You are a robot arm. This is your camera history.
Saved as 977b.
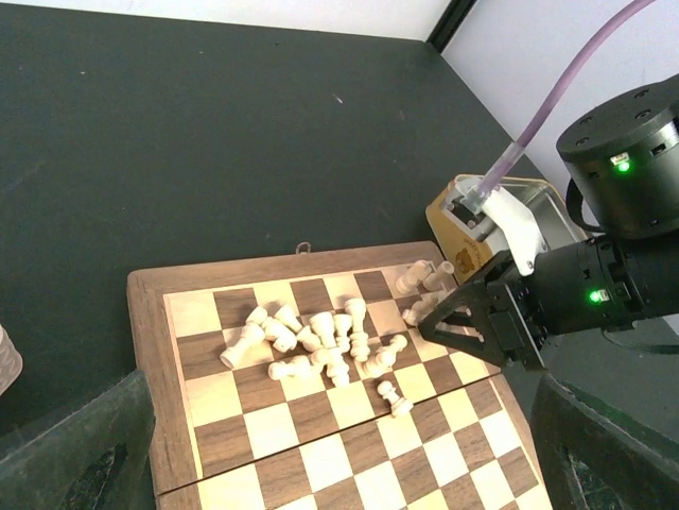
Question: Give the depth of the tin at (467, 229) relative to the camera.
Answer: 0.288m

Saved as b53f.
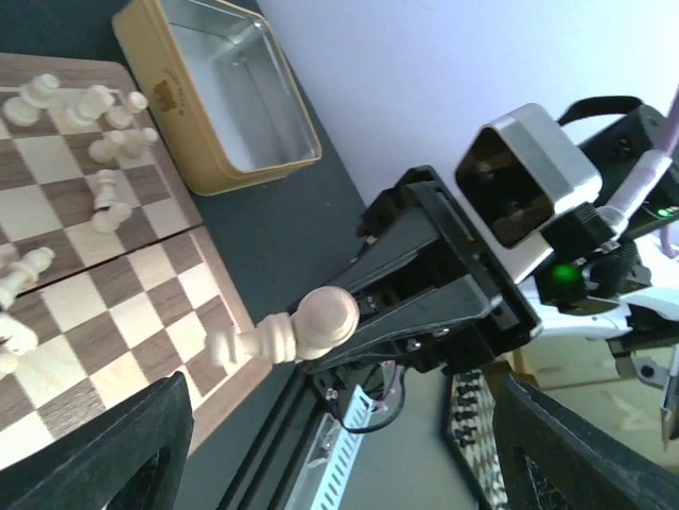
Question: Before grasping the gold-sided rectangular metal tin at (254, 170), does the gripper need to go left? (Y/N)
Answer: Y

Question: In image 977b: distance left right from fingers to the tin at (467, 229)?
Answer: right: 0.084m

